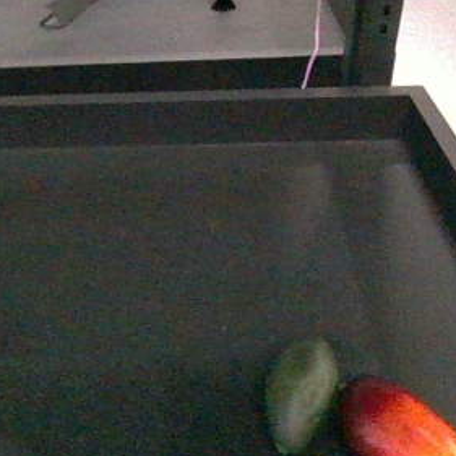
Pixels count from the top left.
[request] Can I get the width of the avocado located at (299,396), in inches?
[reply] That'd be about 2.1 in.
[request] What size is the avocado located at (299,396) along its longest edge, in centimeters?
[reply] That's around 9.4 cm.
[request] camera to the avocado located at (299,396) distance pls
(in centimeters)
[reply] It's roughly 50.0 cm from the lens.
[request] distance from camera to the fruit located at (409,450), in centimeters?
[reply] 46.0 cm or so.
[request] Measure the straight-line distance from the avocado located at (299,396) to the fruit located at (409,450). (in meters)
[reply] I'd say 0.087 m.
